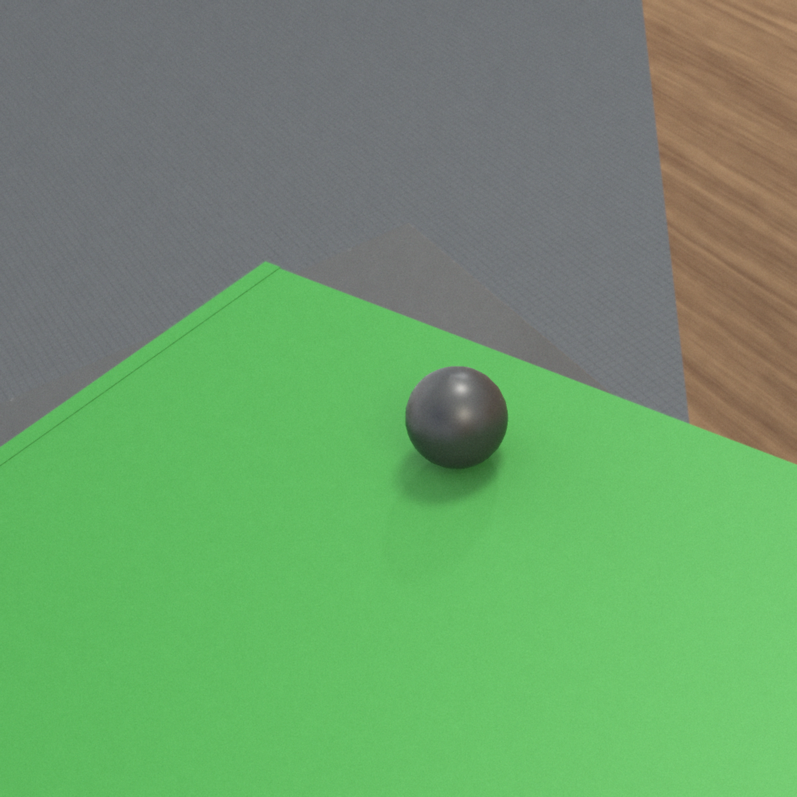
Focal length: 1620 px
The distance between the lens and the ball at (456, 417) is 23.8 inches.
Between the point at (44, 782) and the point at (221, 492), the one closer to the camera is the point at (44, 782).
The camera sees the point at (698, 103) at a depth of 49.1 inches.
The distance from the camera to the point at (424, 168) is 119.5 inches.
